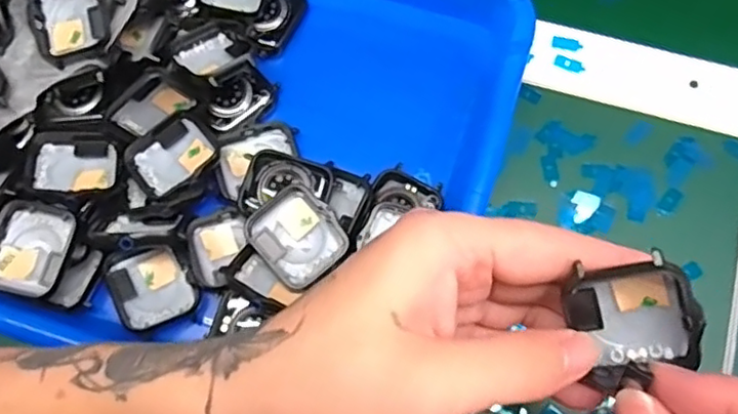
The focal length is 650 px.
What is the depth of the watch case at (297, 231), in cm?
30.9
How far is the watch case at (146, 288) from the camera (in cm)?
31.5
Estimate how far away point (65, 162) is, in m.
0.31
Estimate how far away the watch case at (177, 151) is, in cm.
32.7
